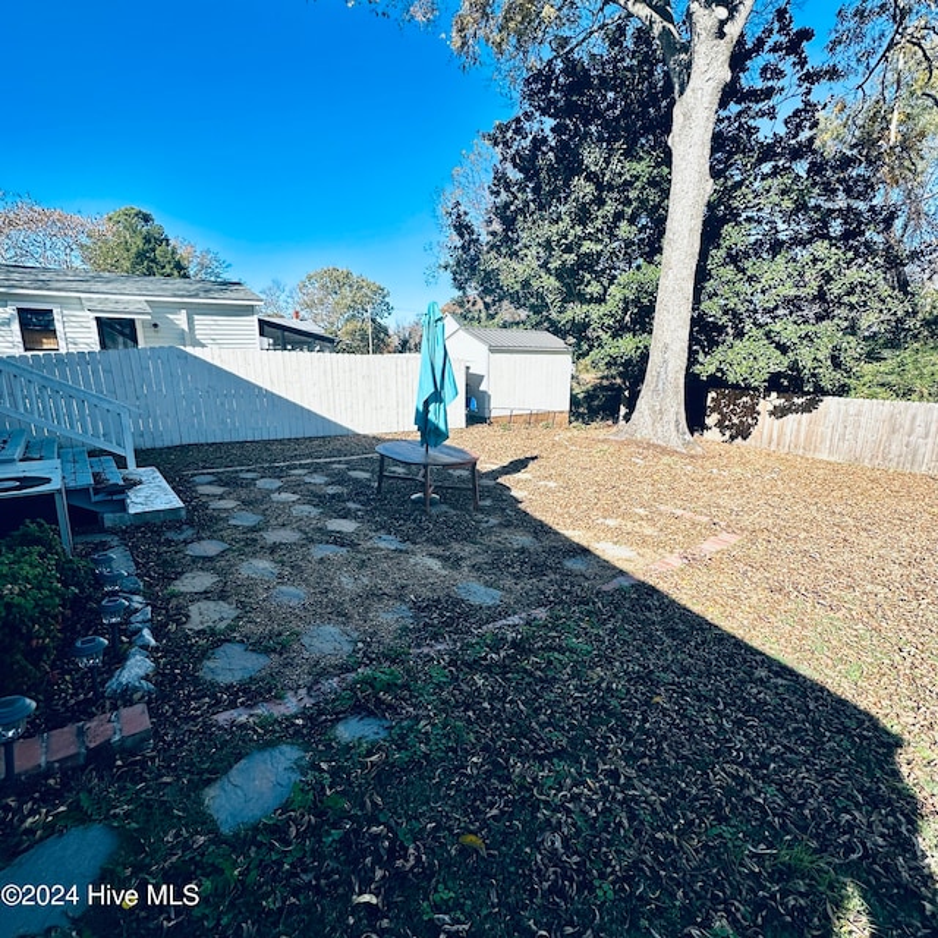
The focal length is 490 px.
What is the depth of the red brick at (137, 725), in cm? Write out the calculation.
Opposite edges: (135, 704), (135, 746)
Actual size: about 16.9 cm
Size in the image = 746 - 704 = 42 px
Distance from the camera = focal length * actual size / size in the image = 490 * 16.9 / 42 = 197.2 cm
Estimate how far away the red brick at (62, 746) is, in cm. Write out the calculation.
Opposite edges: (65, 727), (65, 765)
Actual size: about 14.1 cm
Size in the image = 765 - 727 = 38 px
Distance from the camera = focal length * actual size / size in the image = 490 * 14.1 / 38 = 181.8 cm
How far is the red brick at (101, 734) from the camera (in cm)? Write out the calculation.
Opposite edges: (99, 715), (99, 747)
Actual size: about 12.2 cm
Size in the image = 747 - 715 = 32 px
Distance from the camera = focal length * actual size / size in the image = 490 * 12.2 / 32 = 186.8 cm
